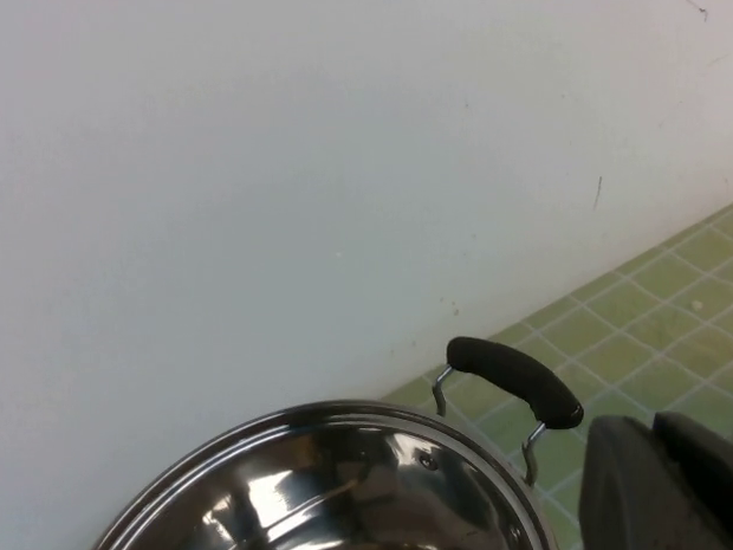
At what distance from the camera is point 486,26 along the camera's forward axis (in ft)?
1.582

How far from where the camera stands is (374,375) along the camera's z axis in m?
0.570

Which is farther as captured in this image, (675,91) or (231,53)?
(675,91)

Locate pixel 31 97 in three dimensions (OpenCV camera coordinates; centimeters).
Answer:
(-17.3, -9.2, 37.2)

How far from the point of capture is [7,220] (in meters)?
0.391

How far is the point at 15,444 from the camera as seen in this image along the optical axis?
45.4 centimetres

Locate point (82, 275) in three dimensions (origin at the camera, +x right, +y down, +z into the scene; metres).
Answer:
(-0.169, 0.000, 0.426)

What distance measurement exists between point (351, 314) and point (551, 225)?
18.7 cm

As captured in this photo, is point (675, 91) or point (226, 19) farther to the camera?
point (675, 91)

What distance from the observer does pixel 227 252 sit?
463mm

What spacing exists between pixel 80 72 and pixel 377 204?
0.208 m

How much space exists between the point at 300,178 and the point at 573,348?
0.284 meters

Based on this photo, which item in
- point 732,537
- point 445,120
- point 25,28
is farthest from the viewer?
point 445,120

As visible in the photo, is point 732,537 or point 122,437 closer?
point 732,537

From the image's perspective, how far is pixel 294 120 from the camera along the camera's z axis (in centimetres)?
44.5

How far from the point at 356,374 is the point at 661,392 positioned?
22.9cm

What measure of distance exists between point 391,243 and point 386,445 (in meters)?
0.164

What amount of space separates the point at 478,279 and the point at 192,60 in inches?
11.29

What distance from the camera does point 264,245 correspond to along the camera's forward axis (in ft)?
1.552

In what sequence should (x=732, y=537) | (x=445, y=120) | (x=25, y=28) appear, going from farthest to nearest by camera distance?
(x=445, y=120)
(x=25, y=28)
(x=732, y=537)

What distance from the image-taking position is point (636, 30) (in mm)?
544

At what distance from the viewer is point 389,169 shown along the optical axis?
19.46 inches

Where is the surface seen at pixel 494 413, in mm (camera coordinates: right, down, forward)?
(102, 110, 566)
